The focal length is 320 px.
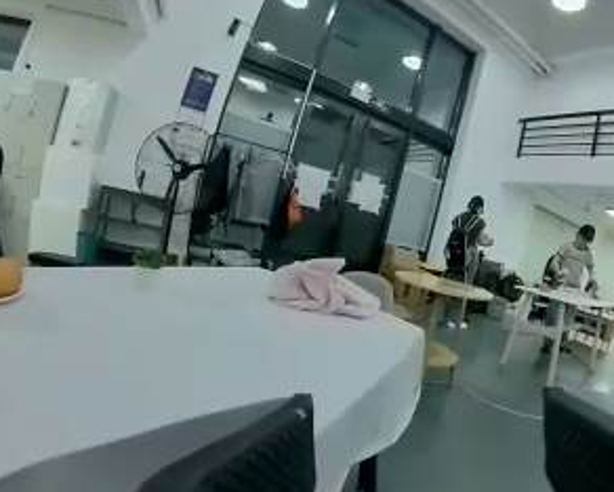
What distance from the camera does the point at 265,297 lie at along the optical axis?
2.684 feet

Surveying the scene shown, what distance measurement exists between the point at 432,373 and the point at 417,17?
507.0 centimetres

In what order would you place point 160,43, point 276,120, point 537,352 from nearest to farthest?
point 537,352 → point 160,43 → point 276,120

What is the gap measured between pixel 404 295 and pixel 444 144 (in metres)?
2.558

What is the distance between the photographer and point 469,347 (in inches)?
103.89

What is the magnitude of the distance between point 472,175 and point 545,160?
1283mm

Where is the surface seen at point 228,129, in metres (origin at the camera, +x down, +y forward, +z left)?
(-1.340, 3.796, 0.968)

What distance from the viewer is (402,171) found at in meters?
4.529

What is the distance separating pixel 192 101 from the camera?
11.228 ft

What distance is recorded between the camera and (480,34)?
160.61 inches

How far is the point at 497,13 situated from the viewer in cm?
375.2

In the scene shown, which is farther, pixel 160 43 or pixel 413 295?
pixel 413 295

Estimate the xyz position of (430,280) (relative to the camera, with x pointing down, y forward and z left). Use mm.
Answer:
(205, 1718, -689)

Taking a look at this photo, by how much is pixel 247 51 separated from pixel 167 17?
0.984m

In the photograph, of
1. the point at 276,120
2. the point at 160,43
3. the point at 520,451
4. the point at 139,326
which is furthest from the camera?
the point at 276,120

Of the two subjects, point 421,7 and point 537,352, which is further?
point 421,7

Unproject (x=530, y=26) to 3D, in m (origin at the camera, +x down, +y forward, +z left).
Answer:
(-3.853, 3.764, -3.421)

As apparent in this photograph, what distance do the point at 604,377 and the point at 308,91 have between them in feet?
15.411

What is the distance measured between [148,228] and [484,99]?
5020mm

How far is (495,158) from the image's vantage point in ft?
14.815

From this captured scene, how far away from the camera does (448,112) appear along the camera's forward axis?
4596 mm

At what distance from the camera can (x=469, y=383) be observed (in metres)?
1.906
